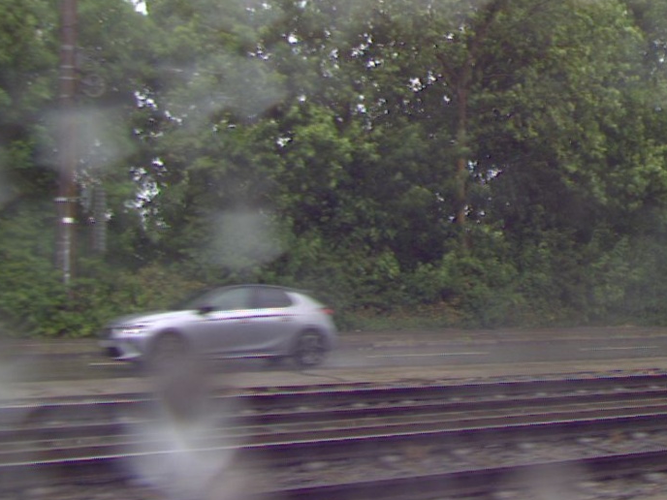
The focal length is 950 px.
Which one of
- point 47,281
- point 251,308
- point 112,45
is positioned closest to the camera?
point 251,308

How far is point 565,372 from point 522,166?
1987 centimetres

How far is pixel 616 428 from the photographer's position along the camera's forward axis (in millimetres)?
8714

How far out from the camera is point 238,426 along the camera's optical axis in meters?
7.75

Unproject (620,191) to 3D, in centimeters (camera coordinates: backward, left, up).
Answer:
(-3213, -987, 194)

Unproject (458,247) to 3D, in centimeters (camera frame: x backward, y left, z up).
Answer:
(-3075, -408, 6)

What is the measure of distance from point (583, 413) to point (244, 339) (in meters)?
8.58

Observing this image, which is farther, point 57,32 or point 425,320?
point 425,320

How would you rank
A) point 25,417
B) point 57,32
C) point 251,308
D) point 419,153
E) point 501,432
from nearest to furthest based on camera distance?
point 501,432
point 25,417
point 251,308
point 57,32
point 419,153

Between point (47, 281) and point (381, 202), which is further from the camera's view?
point (381, 202)

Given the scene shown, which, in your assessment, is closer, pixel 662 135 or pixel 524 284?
pixel 524 284

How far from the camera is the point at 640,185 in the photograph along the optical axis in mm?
31710

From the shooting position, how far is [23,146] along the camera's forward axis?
24368 millimetres

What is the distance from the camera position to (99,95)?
96.0 feet

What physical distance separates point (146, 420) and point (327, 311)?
28.6ft

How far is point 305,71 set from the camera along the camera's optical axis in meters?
27.7

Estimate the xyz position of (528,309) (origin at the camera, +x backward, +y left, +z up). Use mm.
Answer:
(-31535, -6579, -1933)

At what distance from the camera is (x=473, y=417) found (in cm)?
808

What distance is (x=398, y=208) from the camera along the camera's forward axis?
29462 mm

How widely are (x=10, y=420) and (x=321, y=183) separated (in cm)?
2016

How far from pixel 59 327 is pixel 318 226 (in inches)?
330

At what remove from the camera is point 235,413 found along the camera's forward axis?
8780 millimetres

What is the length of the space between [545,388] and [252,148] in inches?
689
